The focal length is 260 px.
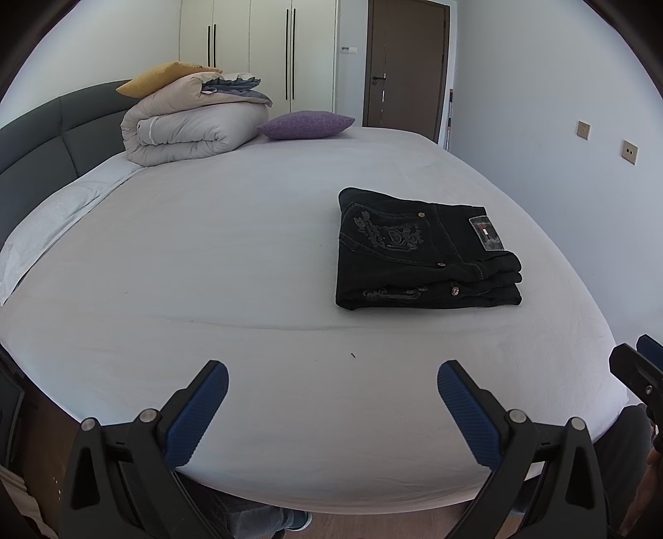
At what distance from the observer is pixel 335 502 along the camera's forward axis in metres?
0.145

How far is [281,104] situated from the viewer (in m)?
1.979

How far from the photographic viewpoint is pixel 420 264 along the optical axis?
30.4cm

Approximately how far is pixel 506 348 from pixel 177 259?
47.5 cm

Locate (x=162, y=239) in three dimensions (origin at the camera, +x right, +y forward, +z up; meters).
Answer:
(-0.322, 0.410, 0.089)

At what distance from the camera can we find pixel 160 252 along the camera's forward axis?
1.241 ft

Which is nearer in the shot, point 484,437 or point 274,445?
point 484,437

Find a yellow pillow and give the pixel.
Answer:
(162, 76)

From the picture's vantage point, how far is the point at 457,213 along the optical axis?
391 millimetres

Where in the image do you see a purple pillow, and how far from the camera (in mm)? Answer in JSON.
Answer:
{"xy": [306, 124], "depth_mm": 976}

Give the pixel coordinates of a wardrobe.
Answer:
(257, 49)

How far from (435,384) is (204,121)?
1.134 m

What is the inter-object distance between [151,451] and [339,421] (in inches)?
6.69

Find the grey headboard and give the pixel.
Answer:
[37,140]

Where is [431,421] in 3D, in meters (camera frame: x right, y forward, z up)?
(0.085, 0.188, -0.116)

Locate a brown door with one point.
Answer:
(406,62)

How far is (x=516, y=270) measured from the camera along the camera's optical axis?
28.6 cm

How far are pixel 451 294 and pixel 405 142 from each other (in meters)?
1.056

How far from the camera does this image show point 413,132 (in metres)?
2.579

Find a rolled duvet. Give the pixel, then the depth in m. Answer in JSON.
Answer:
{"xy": [186, 124], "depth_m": 0.790}

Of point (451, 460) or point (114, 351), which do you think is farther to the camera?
point (114, 351)

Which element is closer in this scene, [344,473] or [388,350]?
[344,473]

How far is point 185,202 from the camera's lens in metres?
0.533
